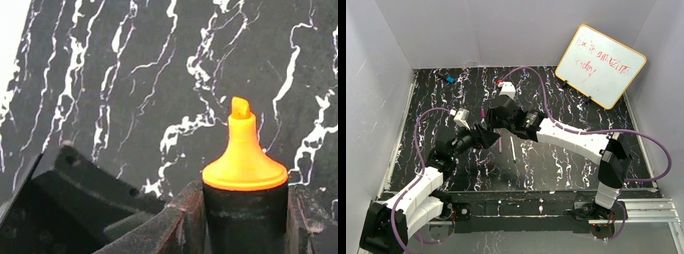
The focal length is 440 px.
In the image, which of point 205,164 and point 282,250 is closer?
point 282,250

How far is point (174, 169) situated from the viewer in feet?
1.37

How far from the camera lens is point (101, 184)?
0.676 feet

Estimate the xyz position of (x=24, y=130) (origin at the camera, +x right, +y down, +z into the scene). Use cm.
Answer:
(-16.0, 0.4, 54.8)

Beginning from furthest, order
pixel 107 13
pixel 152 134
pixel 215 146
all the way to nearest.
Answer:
pixel 107 13
pixel 152 134
pixel 215 146

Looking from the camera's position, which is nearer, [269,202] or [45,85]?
[269,202]

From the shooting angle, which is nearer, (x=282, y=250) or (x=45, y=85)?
(x=282, y=250)

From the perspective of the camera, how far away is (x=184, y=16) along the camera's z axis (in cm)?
43.0

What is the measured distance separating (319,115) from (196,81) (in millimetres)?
126

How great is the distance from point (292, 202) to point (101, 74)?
38.5cm

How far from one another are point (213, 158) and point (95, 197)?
0.21 meters

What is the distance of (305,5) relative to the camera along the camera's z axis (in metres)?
0.36

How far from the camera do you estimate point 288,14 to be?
36.5cm

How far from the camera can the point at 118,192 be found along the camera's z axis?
0.685ft

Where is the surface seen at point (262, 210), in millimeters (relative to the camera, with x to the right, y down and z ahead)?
(29, 26, 132)

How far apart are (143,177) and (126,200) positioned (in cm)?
23.0

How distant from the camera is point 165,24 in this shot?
0.44 meters

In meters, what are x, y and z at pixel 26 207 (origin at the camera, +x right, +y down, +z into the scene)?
(-0.055, 0.032, 0.190)

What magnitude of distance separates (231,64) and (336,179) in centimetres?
14.1

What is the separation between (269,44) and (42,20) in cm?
29.3

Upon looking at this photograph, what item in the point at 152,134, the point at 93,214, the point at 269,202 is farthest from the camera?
the point at 152,134

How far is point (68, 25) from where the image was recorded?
0.52 meters

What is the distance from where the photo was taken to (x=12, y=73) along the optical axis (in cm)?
57.1
